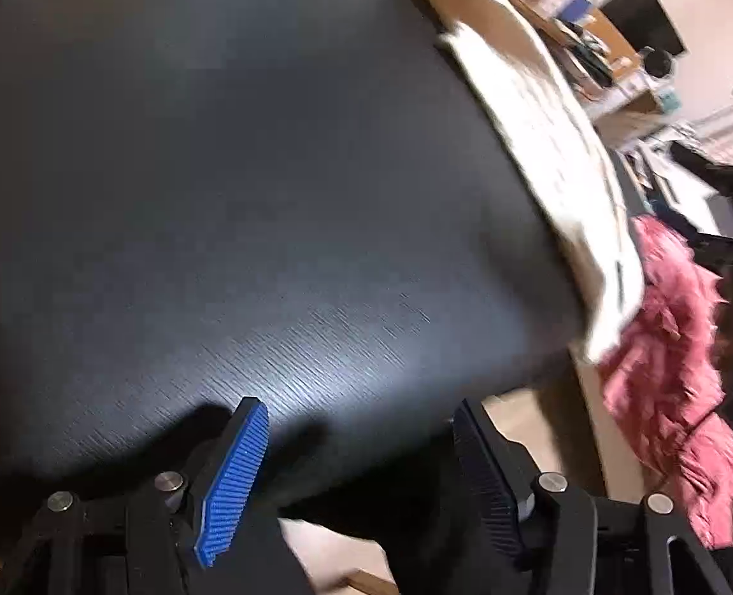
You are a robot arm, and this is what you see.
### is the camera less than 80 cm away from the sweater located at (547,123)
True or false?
true

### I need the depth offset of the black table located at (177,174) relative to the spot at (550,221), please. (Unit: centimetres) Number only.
-15.9

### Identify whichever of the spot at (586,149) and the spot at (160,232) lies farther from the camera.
spot at (586,149)

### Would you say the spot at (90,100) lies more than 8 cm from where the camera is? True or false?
true

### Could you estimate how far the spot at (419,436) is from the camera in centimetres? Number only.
16.2

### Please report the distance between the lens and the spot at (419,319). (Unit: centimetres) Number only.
18.3

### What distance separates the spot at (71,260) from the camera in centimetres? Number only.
10.6

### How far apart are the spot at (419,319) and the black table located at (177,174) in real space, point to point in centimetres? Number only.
12.6

